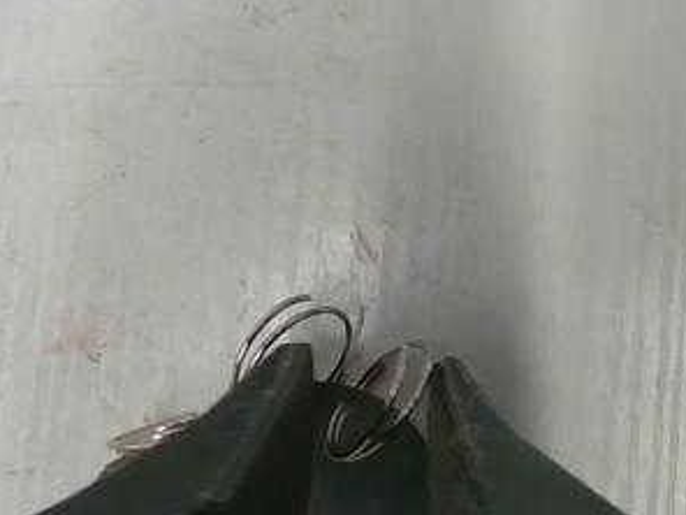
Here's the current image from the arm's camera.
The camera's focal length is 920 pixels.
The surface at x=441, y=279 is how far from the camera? 15.3 centimetres
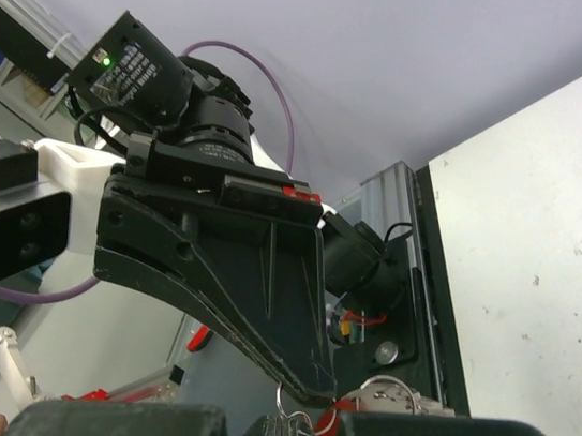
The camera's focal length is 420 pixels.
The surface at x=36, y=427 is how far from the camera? 3.6 centimetres
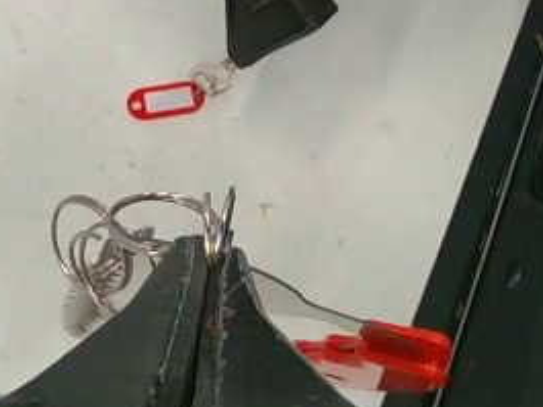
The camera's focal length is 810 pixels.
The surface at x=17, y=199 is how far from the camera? 47.3 centimetres
